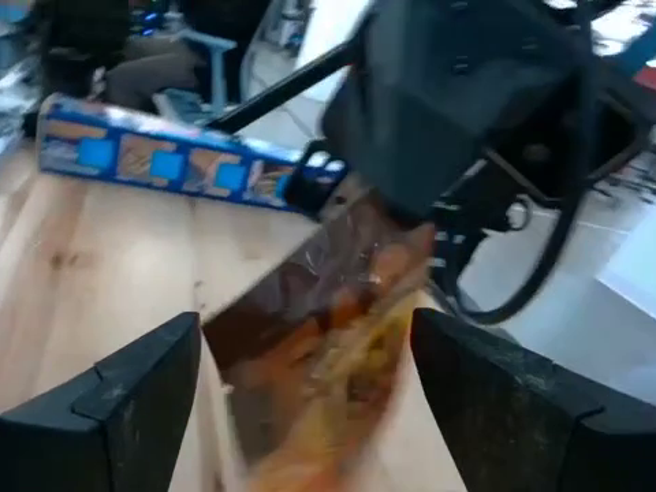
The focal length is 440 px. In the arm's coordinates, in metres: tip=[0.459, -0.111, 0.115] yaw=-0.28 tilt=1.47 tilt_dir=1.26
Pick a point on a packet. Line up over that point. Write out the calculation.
Packet: at (342, 328)
Going straight down, the gripper lands at: (286, 366)
Error right in the image ≈ 0.011 m
Error up in the image ≈ 0.004 m
Image right, in the arm's axes = (cos(yaw), sin(yaw)) = (cos(-0.28), sin(-0.28)) = (0.961, -0.276)
Image up, in the arm's axes = (-sin(yaw), cos(yaw)) = (0.276, 0.961)
Move = error right × image right + error up × image up = 0.011 × (0.961, -0.276) + 0.004 × (0.276, 0.961) = (0.012, 0.001) m
Goal = tip + move = (0.459, -0.111) + (0.012, 0.001) = (0.471, -0.110) m
Distance to move = √(0.012² + 0.001²) = 0.012 m
Lined up already (within 0.02 m)? 0.012 < 0.02, so yes
